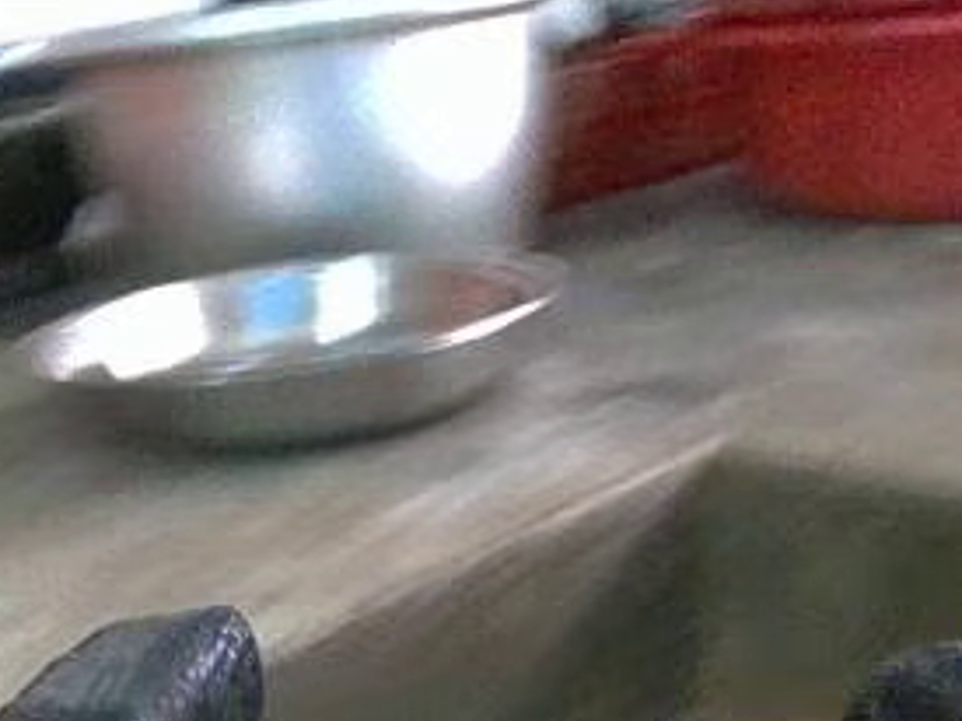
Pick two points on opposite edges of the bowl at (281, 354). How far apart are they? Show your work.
True size ≈ 14.5 cm
Opposite edges: (54, 381), (537, 324)
Apparent size = √((537 - 54)² + (381 - 324)²) = 486 px
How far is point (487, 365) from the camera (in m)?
0.428
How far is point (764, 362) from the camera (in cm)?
47.7
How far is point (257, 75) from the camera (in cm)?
50.0
